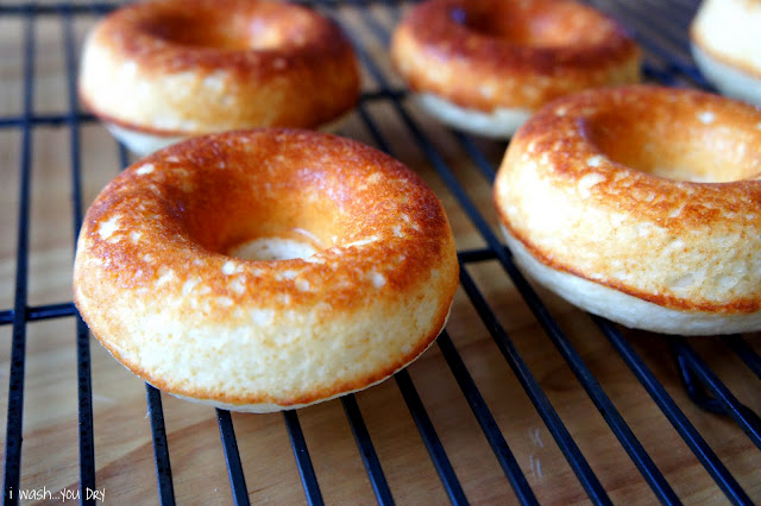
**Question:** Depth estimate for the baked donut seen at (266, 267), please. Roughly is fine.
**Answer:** 23 cm or so.

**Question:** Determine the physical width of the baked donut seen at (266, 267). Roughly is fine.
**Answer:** roughly 8 cm

